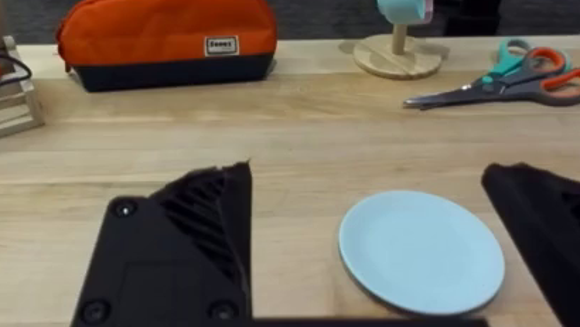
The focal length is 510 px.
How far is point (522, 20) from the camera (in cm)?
272.2
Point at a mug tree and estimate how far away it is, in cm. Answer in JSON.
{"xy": [399, 43], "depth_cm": 59.5}
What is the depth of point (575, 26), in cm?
264.9
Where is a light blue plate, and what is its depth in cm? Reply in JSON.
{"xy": [423, 251], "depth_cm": 37.4}
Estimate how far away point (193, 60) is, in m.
0.558
